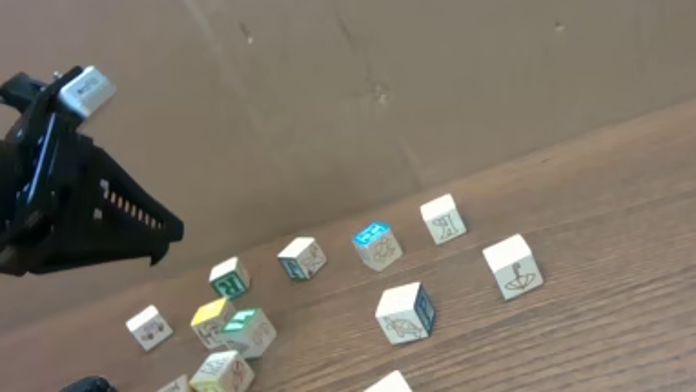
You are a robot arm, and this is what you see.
Operator: Along the camera's optical axis, how much farther is the surface at x=390, y=41 than the surface at x=651, y=135, in millimetres?
Robot: 77 mm.
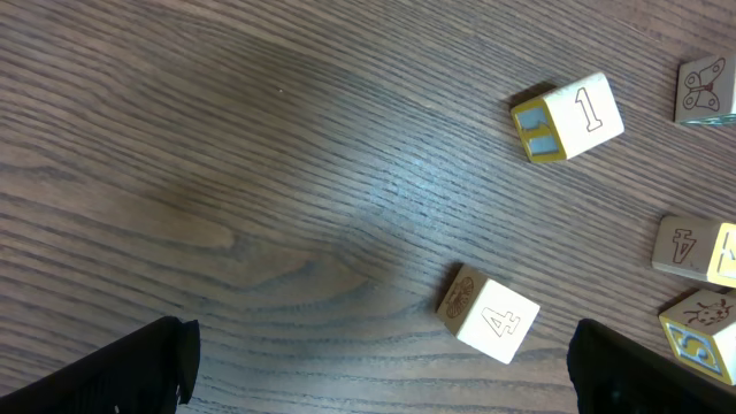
Operator: Along the camera's optical axis, how much farther is the surface at x=251, y=85 than the surface at x=173, y=320, in millimetres?
Robot: 77 mm.
